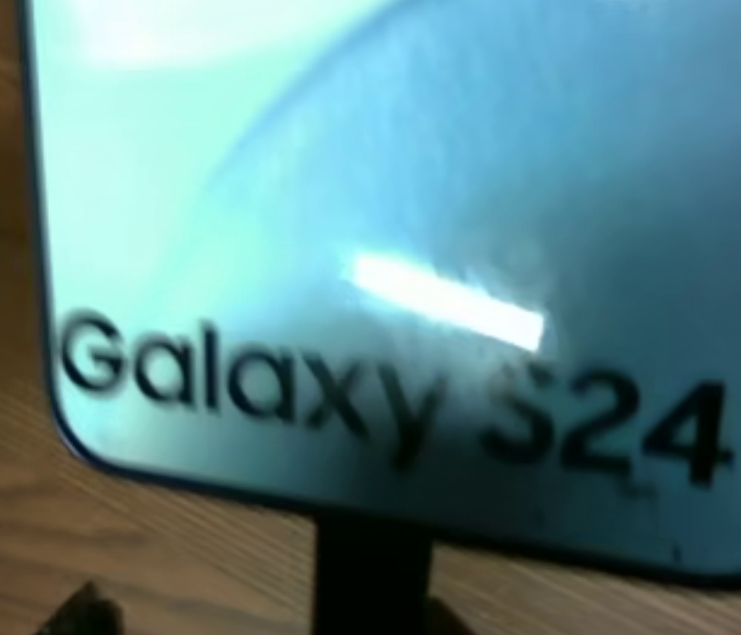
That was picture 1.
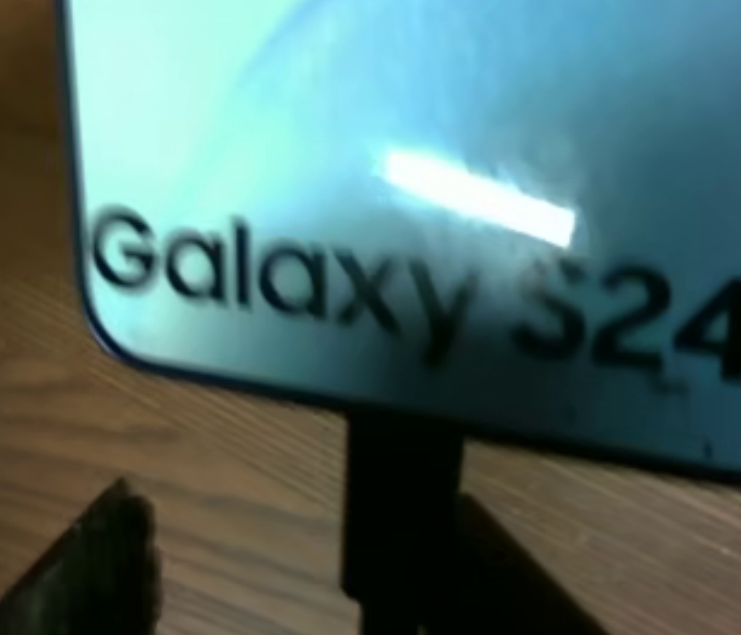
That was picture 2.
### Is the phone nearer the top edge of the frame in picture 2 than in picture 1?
Yes

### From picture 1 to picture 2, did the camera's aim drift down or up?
Down

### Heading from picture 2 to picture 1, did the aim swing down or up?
Up

